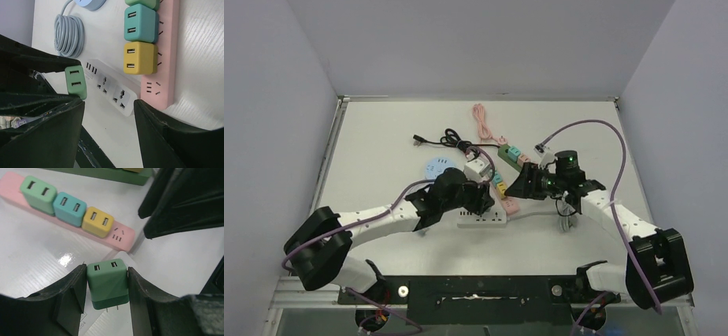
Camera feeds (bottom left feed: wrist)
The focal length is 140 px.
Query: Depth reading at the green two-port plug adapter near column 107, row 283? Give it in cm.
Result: 13.3
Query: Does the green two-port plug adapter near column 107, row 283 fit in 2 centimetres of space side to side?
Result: No
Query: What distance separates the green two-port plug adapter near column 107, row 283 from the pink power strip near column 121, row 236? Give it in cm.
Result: 12.6
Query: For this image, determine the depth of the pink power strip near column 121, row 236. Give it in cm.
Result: 24.3
